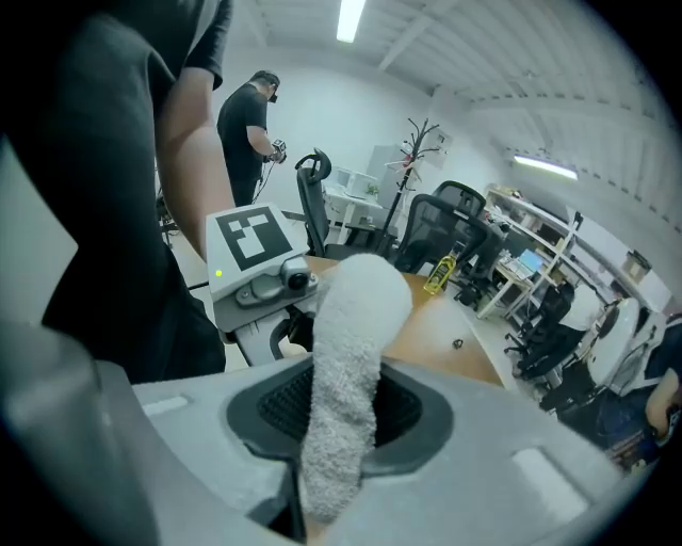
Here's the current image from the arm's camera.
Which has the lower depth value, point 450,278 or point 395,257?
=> Point 395,257.
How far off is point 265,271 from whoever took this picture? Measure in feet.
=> 0.4 feet, roughly.
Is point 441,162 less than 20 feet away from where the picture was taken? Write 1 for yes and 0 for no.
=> 1
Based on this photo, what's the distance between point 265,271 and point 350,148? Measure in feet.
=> Just about 8.7 feet.
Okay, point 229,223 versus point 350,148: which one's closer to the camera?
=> Point 229,223 is closer.
